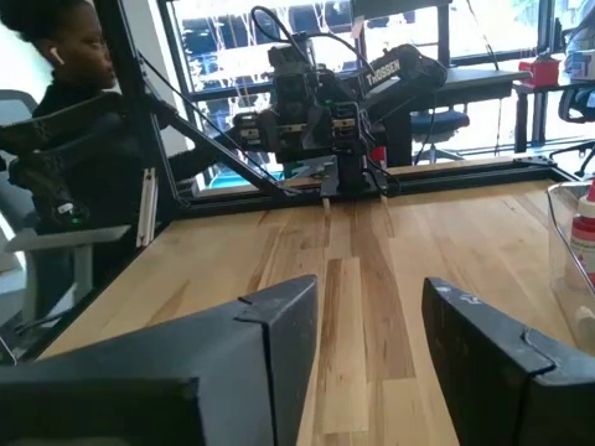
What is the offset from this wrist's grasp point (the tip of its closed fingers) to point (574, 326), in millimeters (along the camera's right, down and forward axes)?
(239, 79, 243)

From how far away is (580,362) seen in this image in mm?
57

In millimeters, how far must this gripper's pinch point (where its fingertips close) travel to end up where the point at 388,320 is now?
327

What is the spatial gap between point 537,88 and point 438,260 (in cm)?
208.2

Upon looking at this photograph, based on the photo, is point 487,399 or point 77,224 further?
point 77,224

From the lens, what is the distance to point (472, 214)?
0.612 m

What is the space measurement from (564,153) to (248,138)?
11.048ft

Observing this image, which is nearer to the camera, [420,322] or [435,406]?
[435,406]

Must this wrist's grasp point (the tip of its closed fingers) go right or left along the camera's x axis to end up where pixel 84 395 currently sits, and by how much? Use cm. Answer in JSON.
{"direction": "left", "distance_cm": 4.0}

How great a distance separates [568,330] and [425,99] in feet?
2.607

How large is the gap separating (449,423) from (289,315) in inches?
10.67

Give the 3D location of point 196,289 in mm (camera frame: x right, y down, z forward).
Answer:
(-132, 88, 548)

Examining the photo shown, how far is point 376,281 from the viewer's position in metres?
0.486

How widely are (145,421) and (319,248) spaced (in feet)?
1.848

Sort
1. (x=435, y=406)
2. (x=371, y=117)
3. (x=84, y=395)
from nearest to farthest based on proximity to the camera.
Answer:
1. (x=84, y=395)
2. (x=435, y=406)
3. (x=371, y=117)

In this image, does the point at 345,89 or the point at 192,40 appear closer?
the point at 345,89

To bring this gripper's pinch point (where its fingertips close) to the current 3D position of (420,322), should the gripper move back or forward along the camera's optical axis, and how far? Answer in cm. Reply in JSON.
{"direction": "forward", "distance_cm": 29.2}

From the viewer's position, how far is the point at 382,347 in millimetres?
379

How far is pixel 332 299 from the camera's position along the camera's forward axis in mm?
469

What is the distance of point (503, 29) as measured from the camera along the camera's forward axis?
9.670ft

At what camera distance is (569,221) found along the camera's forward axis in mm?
387

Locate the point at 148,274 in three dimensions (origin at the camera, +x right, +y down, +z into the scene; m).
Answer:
(-0.217, 0.076, 0.612)

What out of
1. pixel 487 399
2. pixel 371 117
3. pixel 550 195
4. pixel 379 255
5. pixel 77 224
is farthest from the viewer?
pixel 77 224

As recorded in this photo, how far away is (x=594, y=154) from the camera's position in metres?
2.887

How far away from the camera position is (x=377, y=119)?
2.518 ft

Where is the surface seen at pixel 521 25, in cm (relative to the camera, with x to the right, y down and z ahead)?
(171.6, -152.0, 289.9)

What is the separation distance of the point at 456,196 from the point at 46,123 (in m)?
0.734
